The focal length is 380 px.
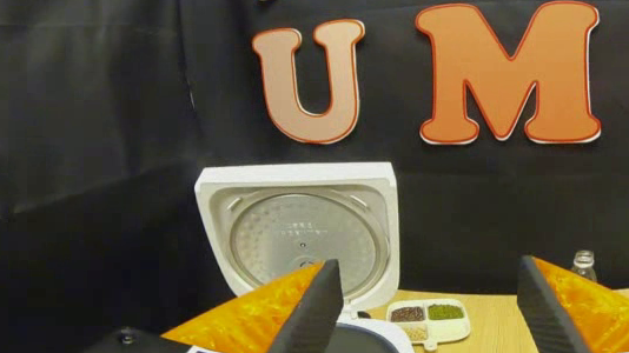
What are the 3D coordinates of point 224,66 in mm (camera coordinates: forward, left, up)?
(1060, 282, 352)

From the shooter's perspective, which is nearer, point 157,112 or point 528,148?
point 528,148

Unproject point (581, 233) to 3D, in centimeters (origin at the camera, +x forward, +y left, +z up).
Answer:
(61.7, -52.0, -15.7)

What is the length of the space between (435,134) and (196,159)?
702 mm

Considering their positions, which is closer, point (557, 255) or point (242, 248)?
point (242, 248)

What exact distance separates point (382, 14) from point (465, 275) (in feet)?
2.291

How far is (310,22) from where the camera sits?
846 millimetres

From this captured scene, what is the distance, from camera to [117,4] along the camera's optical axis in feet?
2.661

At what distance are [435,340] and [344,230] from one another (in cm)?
36.7

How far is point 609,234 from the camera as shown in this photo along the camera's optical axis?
578mm

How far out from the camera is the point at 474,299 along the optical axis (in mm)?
757

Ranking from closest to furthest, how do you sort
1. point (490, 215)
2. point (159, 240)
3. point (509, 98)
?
point (509, 98)
point (490, 215)
point (159, 240)

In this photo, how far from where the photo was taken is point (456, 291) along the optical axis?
2.685 feet

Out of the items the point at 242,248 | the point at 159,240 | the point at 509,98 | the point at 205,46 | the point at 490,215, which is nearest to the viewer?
the point at 242,248

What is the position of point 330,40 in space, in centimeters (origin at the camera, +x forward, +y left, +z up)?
(82.1, -2.6, 35.3)

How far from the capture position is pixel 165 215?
3.149 feet

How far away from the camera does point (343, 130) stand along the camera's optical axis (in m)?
0.877

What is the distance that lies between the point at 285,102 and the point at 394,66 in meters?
0.323

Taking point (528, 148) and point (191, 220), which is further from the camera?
point (191, 220)

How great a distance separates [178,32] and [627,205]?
50.54 inches

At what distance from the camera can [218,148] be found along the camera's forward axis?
1.154m

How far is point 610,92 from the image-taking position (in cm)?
51.6

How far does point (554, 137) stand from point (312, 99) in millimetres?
563
